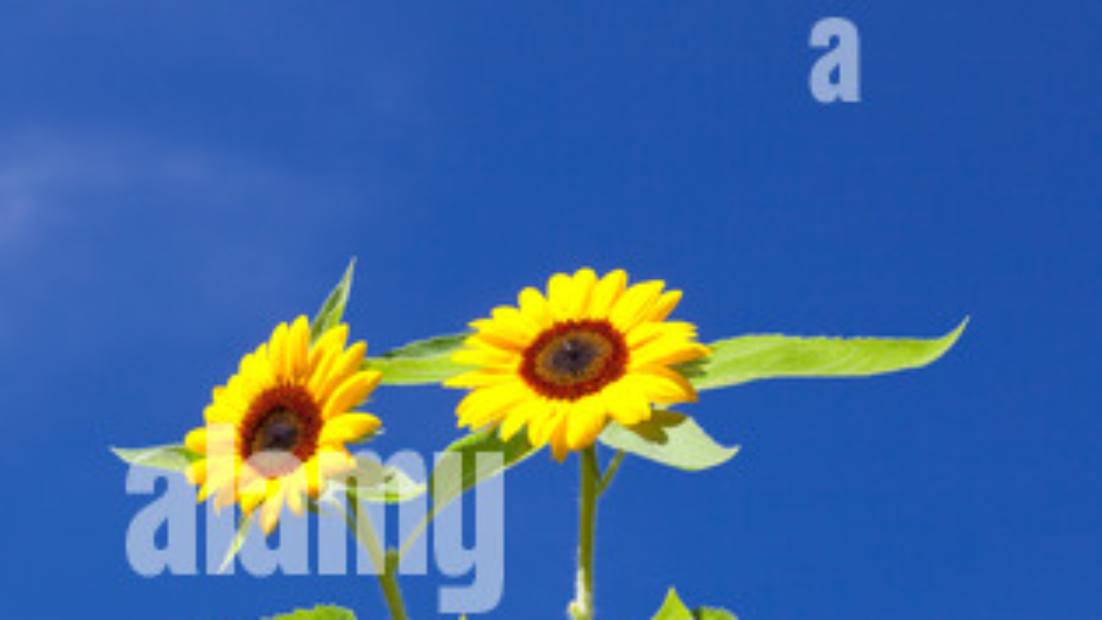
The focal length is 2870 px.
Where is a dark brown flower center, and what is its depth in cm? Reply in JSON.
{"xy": [575, 359], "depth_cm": 134.1}
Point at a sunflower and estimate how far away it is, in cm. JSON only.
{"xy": [575, 359], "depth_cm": 134.1}
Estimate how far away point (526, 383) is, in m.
1.343
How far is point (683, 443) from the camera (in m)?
1.312
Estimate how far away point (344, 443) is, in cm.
134.1
